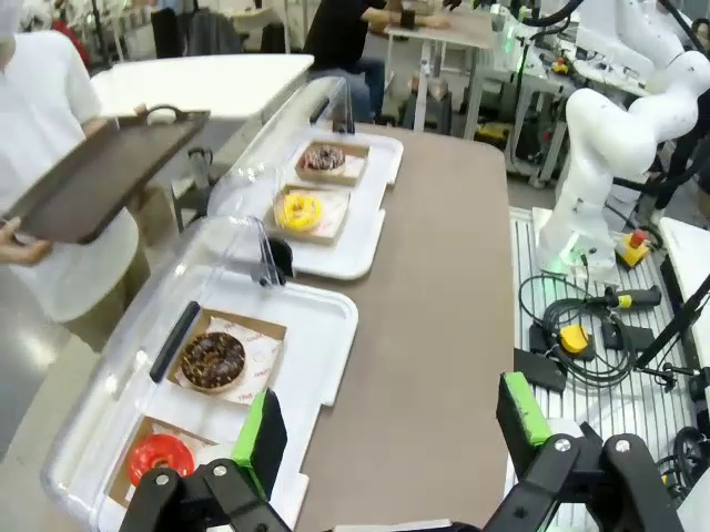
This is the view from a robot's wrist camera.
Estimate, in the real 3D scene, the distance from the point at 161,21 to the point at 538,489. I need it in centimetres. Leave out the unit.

420.1

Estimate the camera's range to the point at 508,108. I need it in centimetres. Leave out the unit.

267.1

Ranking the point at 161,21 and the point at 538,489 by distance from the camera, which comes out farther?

point at 161,21

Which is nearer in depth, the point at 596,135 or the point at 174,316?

point at 174,316

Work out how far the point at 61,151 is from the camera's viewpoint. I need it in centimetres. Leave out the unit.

62.8

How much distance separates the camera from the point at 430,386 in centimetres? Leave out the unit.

54.5

